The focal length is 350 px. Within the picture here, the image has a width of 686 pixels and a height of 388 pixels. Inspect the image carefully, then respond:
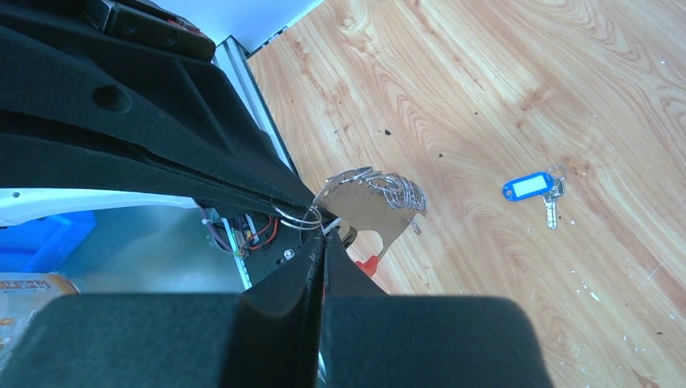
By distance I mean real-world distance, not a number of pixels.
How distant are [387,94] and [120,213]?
1.604 feet

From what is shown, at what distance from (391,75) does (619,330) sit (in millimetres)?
363

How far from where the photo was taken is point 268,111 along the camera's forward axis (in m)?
0.527

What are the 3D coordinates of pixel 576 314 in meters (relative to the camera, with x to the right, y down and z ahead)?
(0.220, 0.114, 0.320)

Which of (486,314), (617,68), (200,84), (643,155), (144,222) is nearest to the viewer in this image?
(486,314)

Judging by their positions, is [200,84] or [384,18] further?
[384,18]

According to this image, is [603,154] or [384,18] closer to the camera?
[603,154]

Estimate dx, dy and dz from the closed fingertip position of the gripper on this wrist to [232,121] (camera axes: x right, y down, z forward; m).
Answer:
(-0.041, -0.050, 0.003)

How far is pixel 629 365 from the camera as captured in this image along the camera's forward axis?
297 millimetres

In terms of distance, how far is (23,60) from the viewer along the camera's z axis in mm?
87

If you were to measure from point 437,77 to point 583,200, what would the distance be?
21.3 centimetres

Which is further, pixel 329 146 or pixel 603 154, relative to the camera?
pixel 329 146

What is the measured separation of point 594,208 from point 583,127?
0.086 metres

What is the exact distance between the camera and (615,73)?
0.356 m

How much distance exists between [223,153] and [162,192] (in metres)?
0.026

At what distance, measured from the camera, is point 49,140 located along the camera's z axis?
0.101 meters

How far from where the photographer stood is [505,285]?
1.142ft

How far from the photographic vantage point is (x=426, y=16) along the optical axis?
0.459m

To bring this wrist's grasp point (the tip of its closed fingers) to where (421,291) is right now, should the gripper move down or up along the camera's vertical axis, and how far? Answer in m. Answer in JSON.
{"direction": "down", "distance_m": 0.089}

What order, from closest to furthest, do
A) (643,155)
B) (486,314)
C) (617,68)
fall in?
(486,314) < (643,155) < (617,68)

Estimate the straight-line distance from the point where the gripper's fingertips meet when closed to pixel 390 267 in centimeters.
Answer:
26.5

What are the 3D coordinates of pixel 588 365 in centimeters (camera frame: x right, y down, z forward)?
(22.2, 15.5, 30.7)

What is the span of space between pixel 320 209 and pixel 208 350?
12.3 centimetres

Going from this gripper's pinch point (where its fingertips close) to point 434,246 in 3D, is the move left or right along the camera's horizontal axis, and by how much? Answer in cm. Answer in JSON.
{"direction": "right", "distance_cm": 11.1}

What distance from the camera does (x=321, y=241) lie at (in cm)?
12.7

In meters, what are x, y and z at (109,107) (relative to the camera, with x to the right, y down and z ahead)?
(-0.070, -0.026, 0.105)

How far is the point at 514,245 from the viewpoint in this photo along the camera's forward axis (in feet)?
1.161
